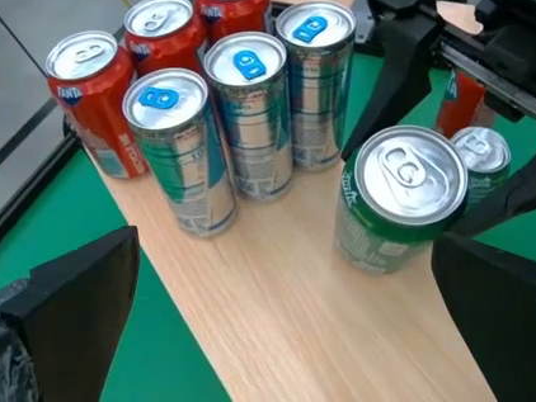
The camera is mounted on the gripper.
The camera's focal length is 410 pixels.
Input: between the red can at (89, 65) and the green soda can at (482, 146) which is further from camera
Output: green soda can
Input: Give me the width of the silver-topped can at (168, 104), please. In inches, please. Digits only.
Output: 1.9
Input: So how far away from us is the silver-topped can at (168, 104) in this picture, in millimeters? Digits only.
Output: 242
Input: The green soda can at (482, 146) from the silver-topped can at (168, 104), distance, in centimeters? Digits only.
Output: 30.3
